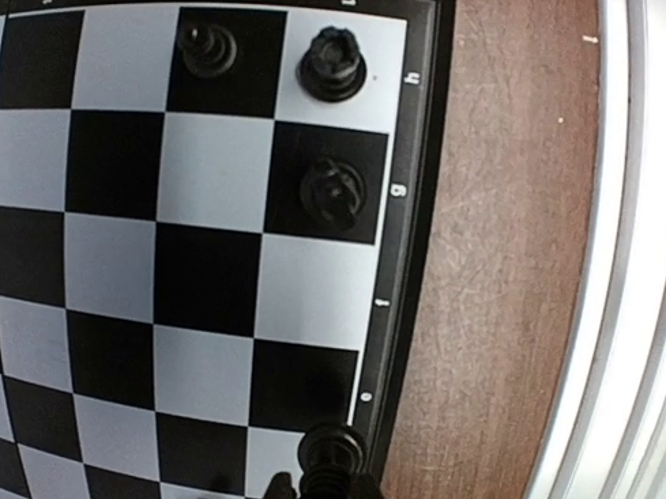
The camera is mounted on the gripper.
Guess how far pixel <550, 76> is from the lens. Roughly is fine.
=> Roughly 13 cm.
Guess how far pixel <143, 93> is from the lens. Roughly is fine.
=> Roughly 12 cm.
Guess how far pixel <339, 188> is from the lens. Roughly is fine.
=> Roughly 11 cm.
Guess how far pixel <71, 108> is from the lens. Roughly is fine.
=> Roughly 12 cm.
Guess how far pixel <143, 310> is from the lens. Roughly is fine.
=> Roughly 13 cm.
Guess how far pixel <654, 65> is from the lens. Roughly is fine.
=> Roughly 13 cm.
